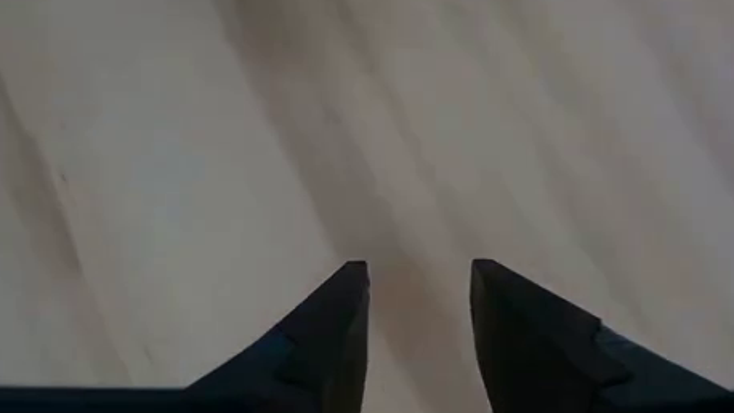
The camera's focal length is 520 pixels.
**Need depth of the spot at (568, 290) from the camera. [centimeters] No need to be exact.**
about 20 cm

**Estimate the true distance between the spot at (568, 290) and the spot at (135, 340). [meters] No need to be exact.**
about 0.19 m

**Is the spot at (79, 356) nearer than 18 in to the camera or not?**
yep

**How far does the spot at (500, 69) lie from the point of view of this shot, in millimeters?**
about 208 mm

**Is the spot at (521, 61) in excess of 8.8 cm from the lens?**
yep

